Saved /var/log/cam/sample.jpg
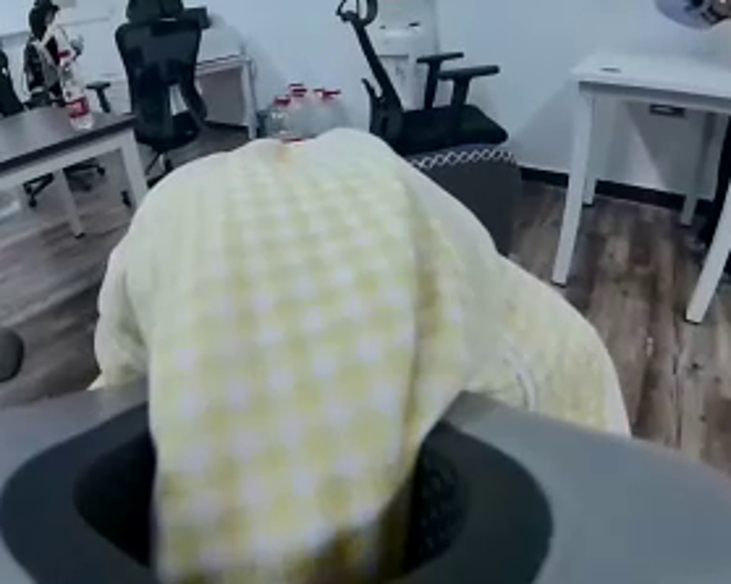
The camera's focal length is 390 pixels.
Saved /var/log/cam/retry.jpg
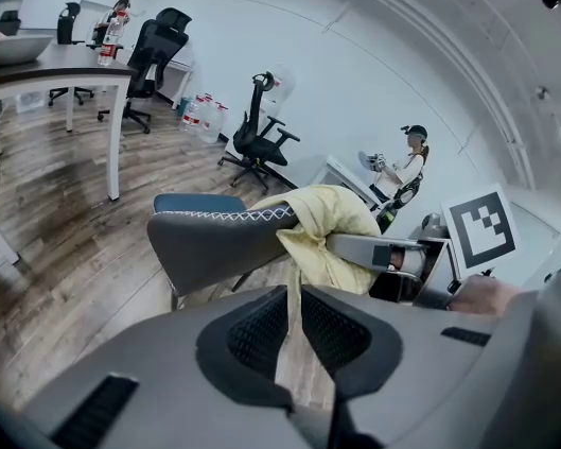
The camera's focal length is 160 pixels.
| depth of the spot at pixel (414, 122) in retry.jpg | 1.36 metres. |
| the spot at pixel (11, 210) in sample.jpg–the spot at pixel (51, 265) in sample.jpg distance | 1.11 metres. |
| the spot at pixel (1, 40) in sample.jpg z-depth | 2.60 metres. |
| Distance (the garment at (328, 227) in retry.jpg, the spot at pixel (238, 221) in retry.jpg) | 0.09 metres. |
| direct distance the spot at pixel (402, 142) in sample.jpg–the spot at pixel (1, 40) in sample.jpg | 4.69 metres. |
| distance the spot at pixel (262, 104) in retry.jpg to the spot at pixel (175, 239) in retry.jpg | 1.96 metres. |
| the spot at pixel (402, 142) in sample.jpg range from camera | 1.56 metres. |
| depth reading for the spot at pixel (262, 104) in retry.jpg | 1.56 metres. |
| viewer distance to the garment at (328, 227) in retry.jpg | 0.16 metres. |
